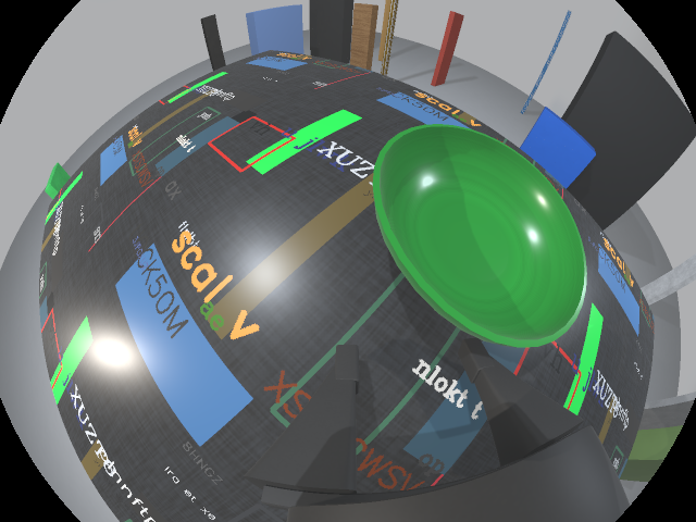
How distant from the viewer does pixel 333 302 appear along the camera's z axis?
0.12 meters

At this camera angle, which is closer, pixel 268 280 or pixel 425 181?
pixel 268 280

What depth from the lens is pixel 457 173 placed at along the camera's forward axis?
14.6 cm

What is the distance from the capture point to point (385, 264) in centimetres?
12.5

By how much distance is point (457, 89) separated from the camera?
1743 millimetres

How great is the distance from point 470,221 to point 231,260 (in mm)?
151

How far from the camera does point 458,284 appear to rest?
4.63 inches

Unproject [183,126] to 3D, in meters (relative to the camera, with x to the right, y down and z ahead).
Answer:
(-0.189, -0.154, 0.188)

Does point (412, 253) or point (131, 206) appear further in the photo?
point (131, 206)

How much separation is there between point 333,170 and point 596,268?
267 millimetres

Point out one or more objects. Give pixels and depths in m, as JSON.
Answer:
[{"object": "bowl", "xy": [480, 234], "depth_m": 0.134}]

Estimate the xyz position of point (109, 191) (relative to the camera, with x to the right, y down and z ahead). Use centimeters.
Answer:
(-25.7, -7.4, 14.7)

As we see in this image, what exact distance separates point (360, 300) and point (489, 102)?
108.33 inches

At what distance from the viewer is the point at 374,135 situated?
17.7 cm

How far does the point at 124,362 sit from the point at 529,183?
0.30m

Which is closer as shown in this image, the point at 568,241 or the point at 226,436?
the point at 226,436

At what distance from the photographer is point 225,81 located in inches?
9.69

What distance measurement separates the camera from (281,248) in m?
0.13
